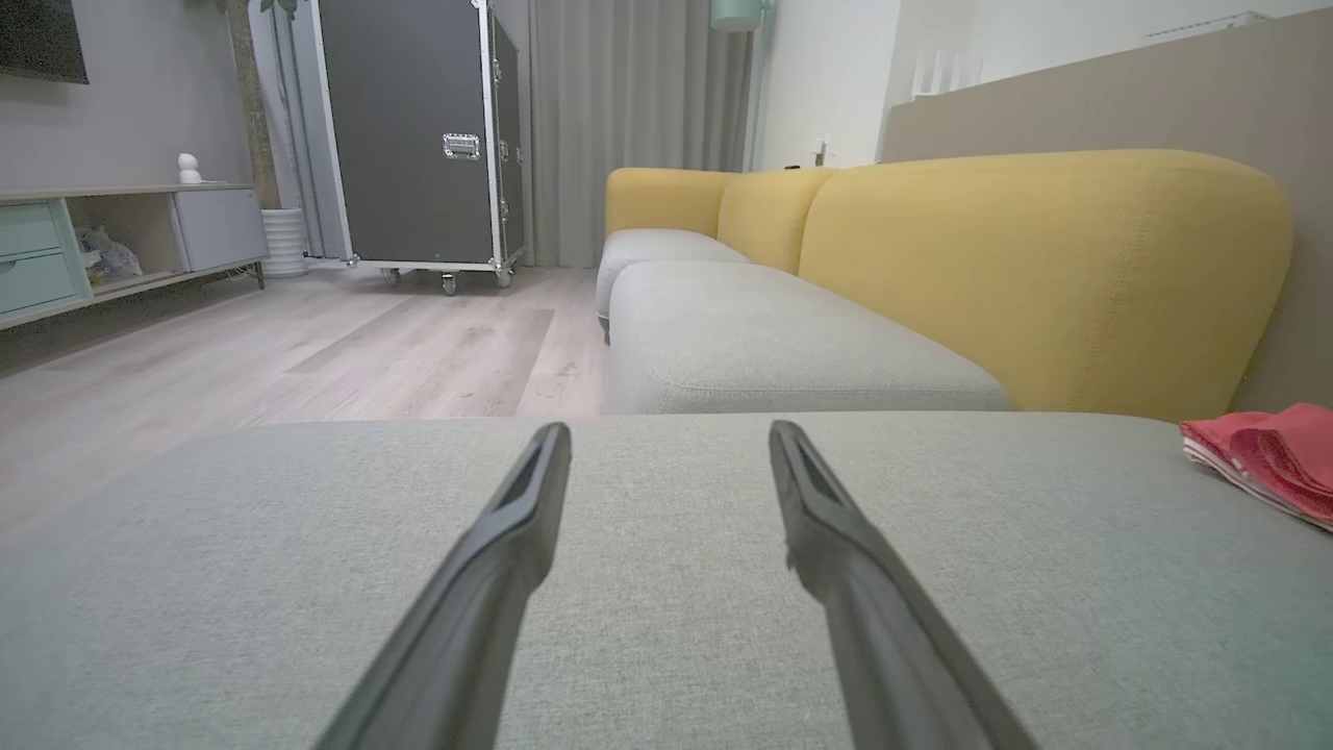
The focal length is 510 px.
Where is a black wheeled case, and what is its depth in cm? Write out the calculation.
Position in the image: (418, 134)
Edge pixels: (336, 149), (505, 142)
Apparent size = √((505 - 336)² + (149 - 142)²) = 169 px
Actual size ≈ 72.8 cm
Depth = focal length · actual size / apparent size = 510 · 72.8 / 169 = 219.7 cm
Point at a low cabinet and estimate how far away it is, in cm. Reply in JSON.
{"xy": [114, 246], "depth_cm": 178.3}
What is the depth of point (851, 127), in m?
1.92
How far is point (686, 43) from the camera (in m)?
3.13
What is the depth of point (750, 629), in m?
0.23
